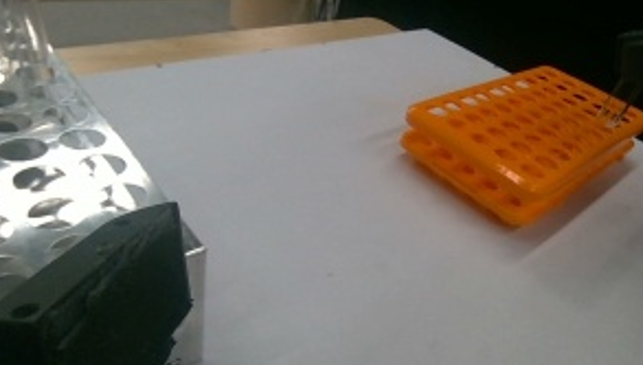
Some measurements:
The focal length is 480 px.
Let me know the depth of the surface at (141, 128). Round it. Say it as you would aloud.

Thirty-seven centimetres

I want the one farther from the camera, the surface at (288, 227) or the surface at (396, 75).

The surface at (396, 75)

Along the viewing direction, how far away is the surface at (519, 124)? Round it. Say it as you would aloud.

Thirty-eight centimetres

is the camera less than 200 centimetres away from the surface at (567, 42)
Reply YES or NO.

YES

depth from camera for the surface at (576, 38)
Round it. Say it as you would aloud.

One hundred seven centimetres

